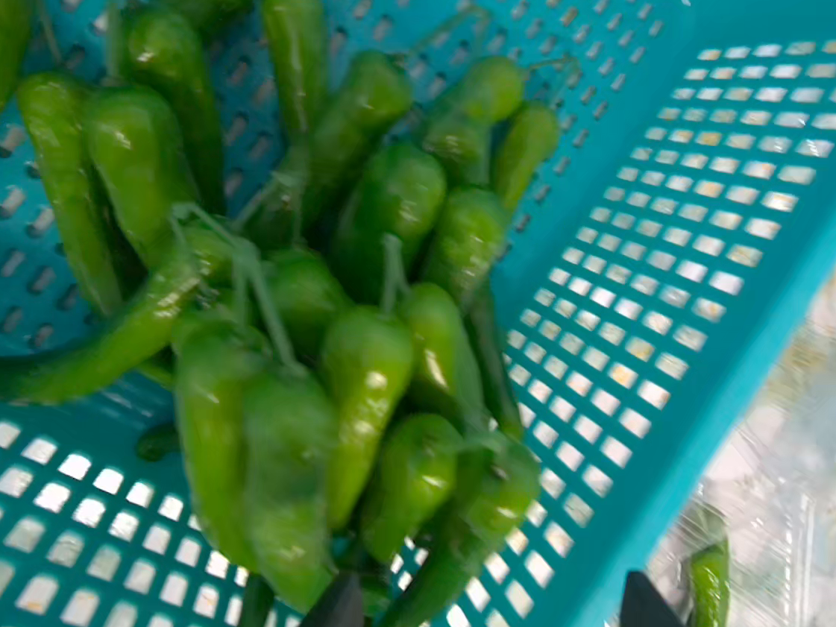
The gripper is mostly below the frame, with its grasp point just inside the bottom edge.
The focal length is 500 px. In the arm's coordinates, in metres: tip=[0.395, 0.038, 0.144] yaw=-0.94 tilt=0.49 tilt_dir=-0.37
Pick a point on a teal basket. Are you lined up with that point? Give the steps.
Teal basket: pixel (749, 329)
Spot straight below the gripper: (412, 489)
Error right in the image ≈ 0.106 m
Error up in the image ≈ 0.034 m
Image right, in the arm's axes = (cos(yaw), sin(yaw)) = (cos(-0.94), sin(-0.94)) = (0.590, -0.808)
Image up, in the arm's axes = (-sin(yaw), cos(yaw)) = (0.808, 0.590)
Move = error right × image right + error up × image up = 0.106 × (0.590, -0.808) + 0.034 × (0.808, 0.590) = (0.090, -0.066) m
New position = tip + move = (0.395, 0.038) + (0.090, -0.066) = (0.485, -0.028) m
Length of the move = √(0.090² + (-0.066)²) = 0.112 m
Lined up (within 0.02 m)? 0.112 ≥ 0.02, so no
